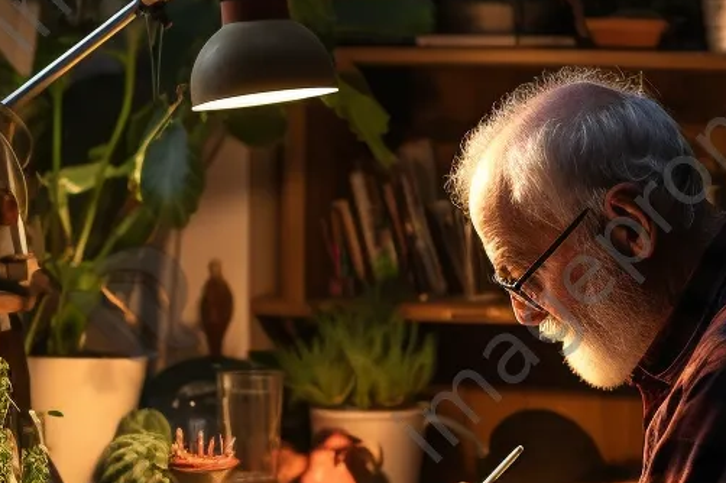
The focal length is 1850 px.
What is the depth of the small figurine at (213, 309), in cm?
320.9
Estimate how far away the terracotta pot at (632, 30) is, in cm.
314.1
